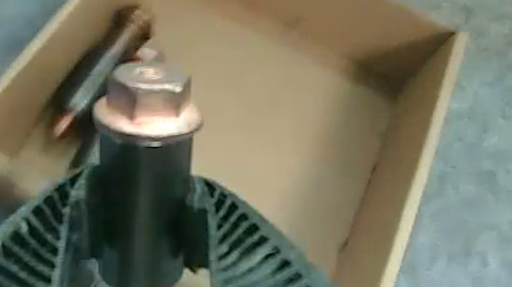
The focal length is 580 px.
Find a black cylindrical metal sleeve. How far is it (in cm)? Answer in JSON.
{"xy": [140, 183], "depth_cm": 11.1}
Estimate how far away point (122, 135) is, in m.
0.109
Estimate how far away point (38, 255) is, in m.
0.098
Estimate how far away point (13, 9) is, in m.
0.297
